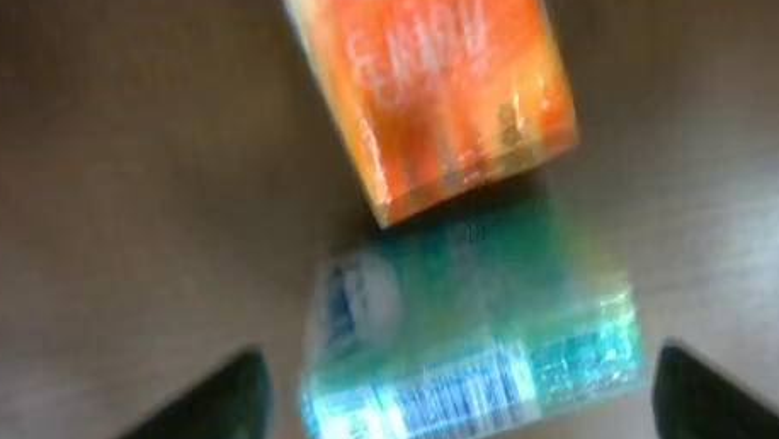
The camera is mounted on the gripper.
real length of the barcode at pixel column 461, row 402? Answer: Around 28 mm long.
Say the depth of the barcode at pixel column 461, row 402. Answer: 116 mm or so.
